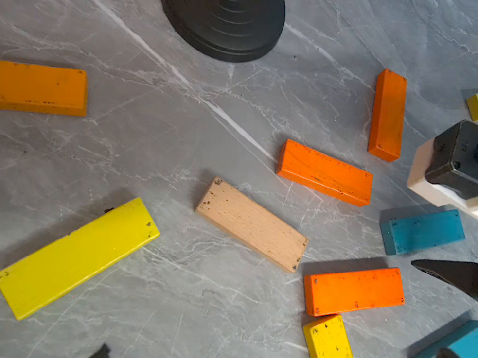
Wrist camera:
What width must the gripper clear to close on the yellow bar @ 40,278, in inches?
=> 1.1 inches
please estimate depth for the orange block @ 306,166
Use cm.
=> 28.1 centimeters
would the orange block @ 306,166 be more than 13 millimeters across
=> yep
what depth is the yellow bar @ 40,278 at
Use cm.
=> 19.6 centimeters
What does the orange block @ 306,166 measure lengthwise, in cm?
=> 9.2 centimeters
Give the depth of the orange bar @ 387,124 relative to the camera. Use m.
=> 0.328 meters
